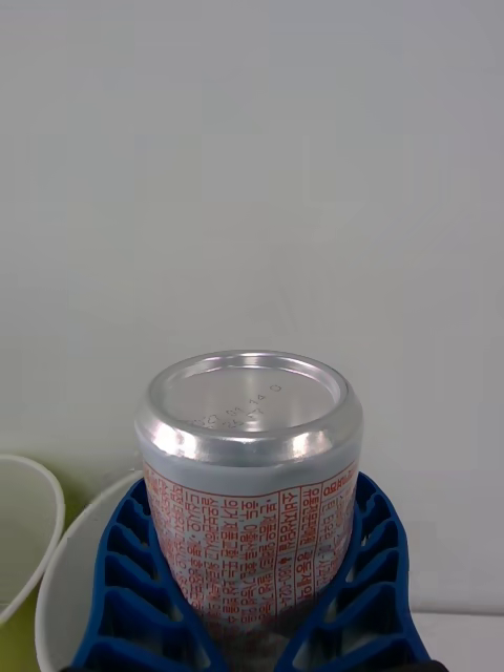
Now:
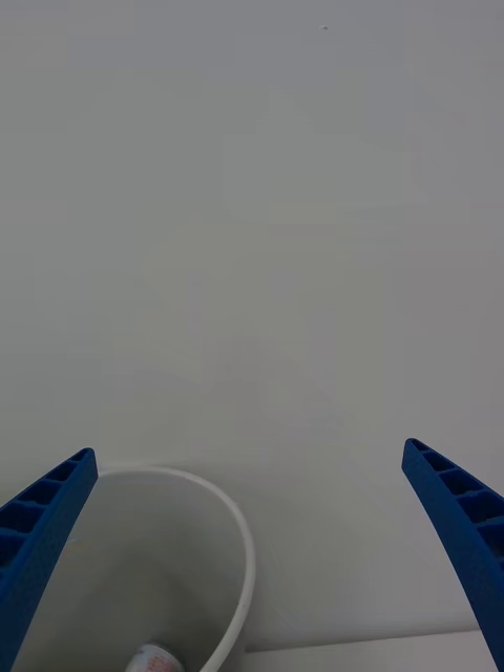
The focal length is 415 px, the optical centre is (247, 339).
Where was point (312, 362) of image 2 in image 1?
[388, 371]
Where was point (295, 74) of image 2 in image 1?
[410, 81]
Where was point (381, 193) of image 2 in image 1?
[487, 213]
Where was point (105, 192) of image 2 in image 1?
[197, 204]
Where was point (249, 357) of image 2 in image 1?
[327, 364]
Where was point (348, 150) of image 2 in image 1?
[457, 167]
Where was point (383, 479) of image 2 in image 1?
[442, 475]
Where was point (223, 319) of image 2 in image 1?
[305, 329]
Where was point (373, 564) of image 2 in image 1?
[420, 541]
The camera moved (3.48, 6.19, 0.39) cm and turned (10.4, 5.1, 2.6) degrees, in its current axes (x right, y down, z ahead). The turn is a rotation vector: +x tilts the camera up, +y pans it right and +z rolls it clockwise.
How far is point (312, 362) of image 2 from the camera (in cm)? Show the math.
Match in image 1: (388, 371)
Lens distortion: small
With the camera's turn undone = (388, 371) rotated by (-10.4, -5.1, -2.6) degrees = (354, 441)
Disparity in y = 441 - 362 = 79 px
Pixels from centre = 441 - 339 = 102 px
Depth = (focal length * move down - pixels from centre * move ahead) / disparity = (415 * 6.19 - 102 * 0.39) / 79 = (2568.85 - 39.78) / 79 = 2529.07 / 79 = 32.0 cm
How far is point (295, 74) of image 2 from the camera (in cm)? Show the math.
Match in image 1: (410, 81)
Lens distortion: small
With the camera's turn undone = (410, 81) rotated by (-10.4, -5.1, -2.6) degrees = (348, 176)
Disparity in y = 176 - 74 = 102 px
Pixels from centre = 176 - 339 = -163 px
Depth = (focal length * move down - pixels from centre * move ahead) / disparity = (415 * 6.19 - (-163) * 0.39) / 102 = (2568.85 - (-63.57)) / 102 = 2632.42 / 102 = 25.8 cm
